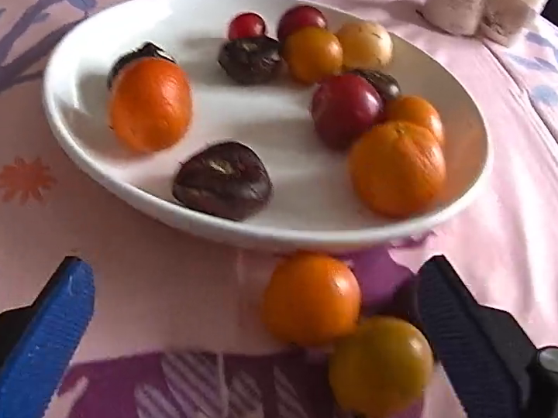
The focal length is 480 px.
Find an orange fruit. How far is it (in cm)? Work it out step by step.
Pixel: (309, 305)
Edge pixels: (264, 290), (359, 309)
Size in the image = sqrt((359 - 264)^2 + (309 - 290)^2) = 97 px
Real size ≈ 3.5 cm
Distance from the camera = focal length * real size / size in the image = 480 * 3.5 / 97 = 17.3 cm
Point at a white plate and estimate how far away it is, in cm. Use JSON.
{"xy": [314, 210], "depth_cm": 22.5}
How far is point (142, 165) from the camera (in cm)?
23.1
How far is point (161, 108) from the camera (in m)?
0.219
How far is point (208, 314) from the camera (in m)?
0.182
